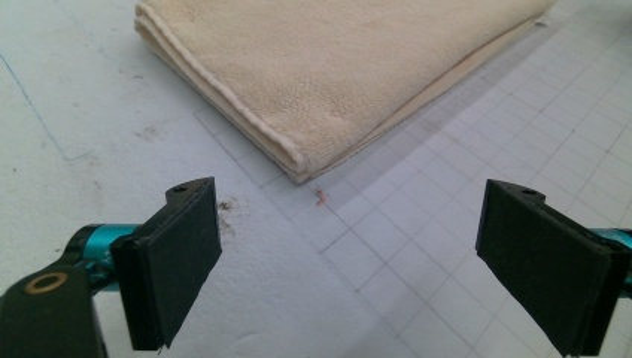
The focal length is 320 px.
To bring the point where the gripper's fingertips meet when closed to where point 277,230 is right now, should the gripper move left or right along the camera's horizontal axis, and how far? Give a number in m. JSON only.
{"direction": "left", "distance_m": 0.028}

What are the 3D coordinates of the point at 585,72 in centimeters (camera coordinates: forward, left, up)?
(27.4, -22.9, 9.1)

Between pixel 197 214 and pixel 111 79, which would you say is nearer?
pixel 197 214

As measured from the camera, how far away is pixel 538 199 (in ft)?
0.27

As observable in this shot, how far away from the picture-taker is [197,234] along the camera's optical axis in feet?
0.28

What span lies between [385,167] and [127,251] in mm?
149

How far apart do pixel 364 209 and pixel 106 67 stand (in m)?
0.20

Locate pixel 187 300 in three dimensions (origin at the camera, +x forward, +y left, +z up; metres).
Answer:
(0.078, 0.031, -0.030)

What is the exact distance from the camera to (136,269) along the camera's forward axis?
0.06 meters

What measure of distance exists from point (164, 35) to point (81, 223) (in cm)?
12.6

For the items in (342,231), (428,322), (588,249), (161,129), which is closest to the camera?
(588,249)

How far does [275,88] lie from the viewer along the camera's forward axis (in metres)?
0.19

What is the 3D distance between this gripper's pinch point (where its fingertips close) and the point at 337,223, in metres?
0.05

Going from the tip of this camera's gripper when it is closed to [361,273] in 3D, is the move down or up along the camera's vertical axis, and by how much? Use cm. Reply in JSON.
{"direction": "down", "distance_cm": 3.6}

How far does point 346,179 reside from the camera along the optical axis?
0.18m

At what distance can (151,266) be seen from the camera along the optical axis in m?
0.06

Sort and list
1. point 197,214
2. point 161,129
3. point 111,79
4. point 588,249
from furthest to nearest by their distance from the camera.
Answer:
point 111,79 → point 161,129 → point 197,214 → point 588,249

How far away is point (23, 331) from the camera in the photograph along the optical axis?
0.158 ft

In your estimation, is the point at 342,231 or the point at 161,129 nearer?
the point at 342,231

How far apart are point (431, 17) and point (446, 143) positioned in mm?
109

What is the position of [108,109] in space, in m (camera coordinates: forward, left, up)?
(0.196, 0.127, 0.042)

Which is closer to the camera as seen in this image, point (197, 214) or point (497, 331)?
point (197, 214)

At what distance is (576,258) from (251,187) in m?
0.14

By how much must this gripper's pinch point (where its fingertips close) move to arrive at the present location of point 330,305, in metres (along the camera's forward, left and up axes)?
(0.025, 0.004, -0.047)

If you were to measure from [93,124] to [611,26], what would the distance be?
47.8 cm

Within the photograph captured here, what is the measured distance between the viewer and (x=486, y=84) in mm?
250

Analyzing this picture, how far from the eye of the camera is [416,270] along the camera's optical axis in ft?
0.50
